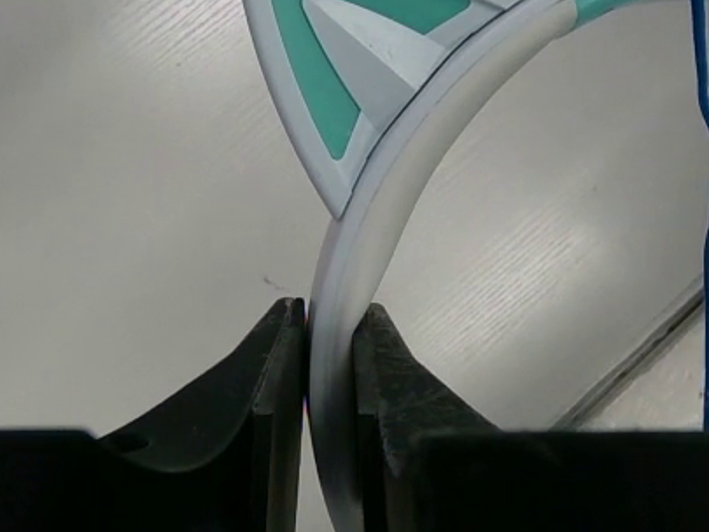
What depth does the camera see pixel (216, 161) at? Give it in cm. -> 39.6 cm
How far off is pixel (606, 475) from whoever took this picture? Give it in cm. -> 3.3 cm
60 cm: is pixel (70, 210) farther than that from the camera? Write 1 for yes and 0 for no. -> 0
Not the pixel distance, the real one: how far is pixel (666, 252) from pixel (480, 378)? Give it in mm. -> 151 mm
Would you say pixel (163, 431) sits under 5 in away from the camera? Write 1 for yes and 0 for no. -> 1
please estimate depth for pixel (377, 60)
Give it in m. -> 0.122 m
